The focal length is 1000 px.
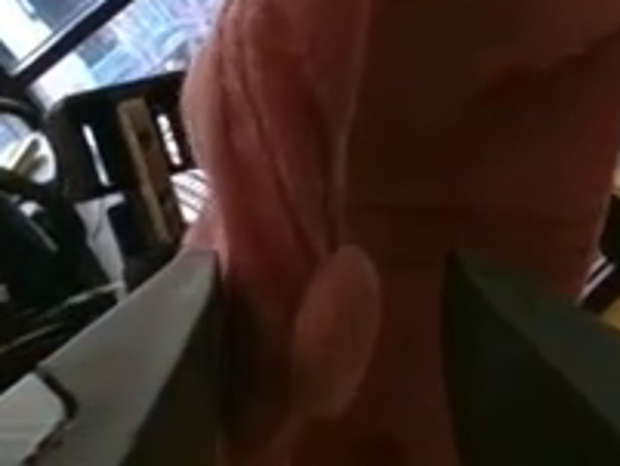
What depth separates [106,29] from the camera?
3365mm

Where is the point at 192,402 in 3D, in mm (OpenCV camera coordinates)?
(-10, 13, 82)

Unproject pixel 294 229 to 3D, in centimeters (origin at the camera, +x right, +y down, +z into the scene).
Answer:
(-0.2, 0.0, 10.3)

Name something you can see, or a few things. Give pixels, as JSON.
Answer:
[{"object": "cloth", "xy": [331, 171]}]

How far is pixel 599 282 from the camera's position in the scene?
29.37 inches

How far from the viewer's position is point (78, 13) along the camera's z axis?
3.366 m

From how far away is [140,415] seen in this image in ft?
0.223

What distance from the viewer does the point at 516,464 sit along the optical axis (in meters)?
0.088

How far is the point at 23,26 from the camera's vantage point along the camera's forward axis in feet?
10.858

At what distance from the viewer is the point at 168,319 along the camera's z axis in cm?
8.4

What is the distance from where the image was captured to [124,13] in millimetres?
3374

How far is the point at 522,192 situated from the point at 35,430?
0.228 feet
